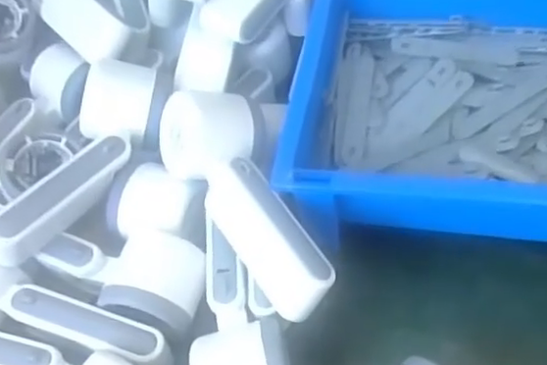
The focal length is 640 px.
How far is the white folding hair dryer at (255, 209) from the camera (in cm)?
39.4
